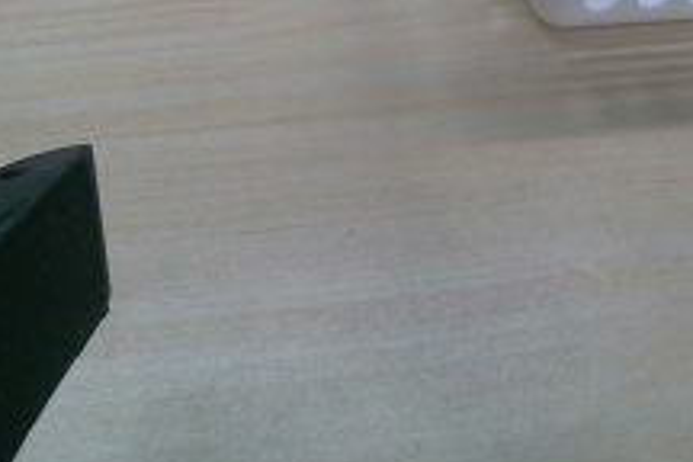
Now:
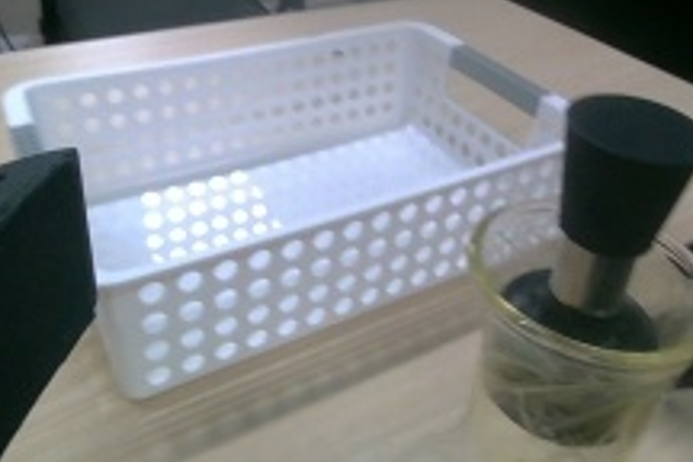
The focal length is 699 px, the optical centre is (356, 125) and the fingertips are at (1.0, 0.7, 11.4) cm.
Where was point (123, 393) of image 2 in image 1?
[535, 9]
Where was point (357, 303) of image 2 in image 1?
out of view
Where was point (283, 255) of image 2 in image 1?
out of view
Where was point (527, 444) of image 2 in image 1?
out of view
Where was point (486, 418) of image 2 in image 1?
out of view
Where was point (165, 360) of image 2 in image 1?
out of view
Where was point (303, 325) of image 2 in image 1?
out of view
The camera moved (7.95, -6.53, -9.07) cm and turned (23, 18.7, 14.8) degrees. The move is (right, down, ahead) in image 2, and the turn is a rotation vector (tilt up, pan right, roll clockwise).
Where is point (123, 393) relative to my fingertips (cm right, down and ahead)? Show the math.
In image 1: (535, 9)
Lens distortion: small
Corrected for the turn = (535, 9) rotated by (-23, -18.7, -14.8) degrees = (305, 281)
Parallax in x = 305 - 123 = 182 px
Pixels from centre = 305 - 356 = -51 px
Depth = (focal length × move right - pixels from centre × move ahead) / parallax = (699 × 7.95 - (-51) × (-9.07)) / 182 = (5557.05 - 462.57) / 182 = 5094.48 / 182 = 28.0 cm
Right of the camera = (x - centre x) × depth / focal length = (123 - 356) × 28.0 / 699 = -9.3 cm
Down from the camera = (y - centre y) × depth / focal length = (393 - 125) × 28.0 / 699 = 10.7 cm
From the fingertips = (right, down, depth) - fingertips = (-9.3, 10.7, 28.0) - (1.0, 0.7, 11.4) = (-10.3, 10.0, 16.6) cm
Is that point where the fingertips would close? no
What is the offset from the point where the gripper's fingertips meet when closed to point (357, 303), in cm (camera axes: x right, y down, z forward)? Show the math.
In image 1: out of view, so can't triangulate
Depth by eye ≈ 31.8 cm
Right of the camera = (x - centre x) × depth / focal length = (357 - 356) × 31.8 / 699 = 0.0 cm
Down from the camera = (y - centre y) × depth / focal length = (303 - 125) × 31.8 / 699 = 8.1 cm
From the fingertips = (right, down, depth) - fingertips = (0.0, 8.1, 31.8) - (1.0, 0.7, 11.4) = (-1.0, 7.4, 20.4) cm
Is that point where the fingertips would close? no
